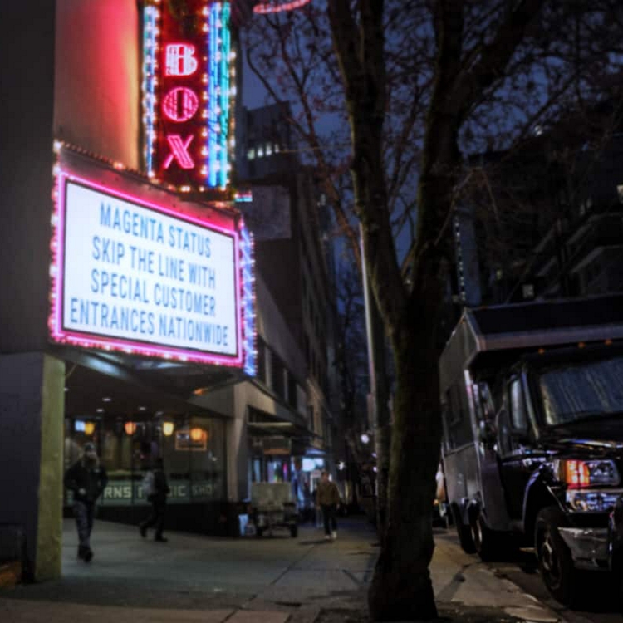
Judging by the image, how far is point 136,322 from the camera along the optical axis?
1186cm

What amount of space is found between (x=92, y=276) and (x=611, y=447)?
721 centimetres

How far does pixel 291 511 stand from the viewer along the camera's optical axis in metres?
21.0

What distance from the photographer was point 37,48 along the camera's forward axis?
1147 cm

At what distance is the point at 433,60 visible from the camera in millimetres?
11625

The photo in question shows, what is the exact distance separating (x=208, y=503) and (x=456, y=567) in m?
9.78

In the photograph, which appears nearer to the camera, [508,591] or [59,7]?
[508,591]

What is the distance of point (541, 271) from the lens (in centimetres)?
4972

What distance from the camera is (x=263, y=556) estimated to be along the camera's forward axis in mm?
14609

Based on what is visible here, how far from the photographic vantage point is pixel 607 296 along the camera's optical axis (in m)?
9.80

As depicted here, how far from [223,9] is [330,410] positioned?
5921 cm

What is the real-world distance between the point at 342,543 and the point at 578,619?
10823mm

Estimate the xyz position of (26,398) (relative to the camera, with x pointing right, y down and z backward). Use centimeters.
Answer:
(-369, 112, -1027)

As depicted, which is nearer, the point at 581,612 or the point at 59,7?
the point at 581,612

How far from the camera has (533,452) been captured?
8.46 meters

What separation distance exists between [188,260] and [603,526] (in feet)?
26.8

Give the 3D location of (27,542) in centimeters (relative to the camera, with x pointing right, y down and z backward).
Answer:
(-352, 286, -986)

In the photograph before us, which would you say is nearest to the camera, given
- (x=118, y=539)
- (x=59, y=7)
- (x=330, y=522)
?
(x=59, y=7)

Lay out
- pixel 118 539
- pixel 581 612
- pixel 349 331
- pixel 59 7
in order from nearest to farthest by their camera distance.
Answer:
pixel 581 612, pixel 59 7, pixel 118 539, pixel 349 331

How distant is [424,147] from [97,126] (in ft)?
21.8

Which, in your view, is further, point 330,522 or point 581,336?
point 330,522

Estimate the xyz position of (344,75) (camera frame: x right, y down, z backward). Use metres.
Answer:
(0.34, -2.42, -8.13)

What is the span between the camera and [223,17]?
14328 millimetres
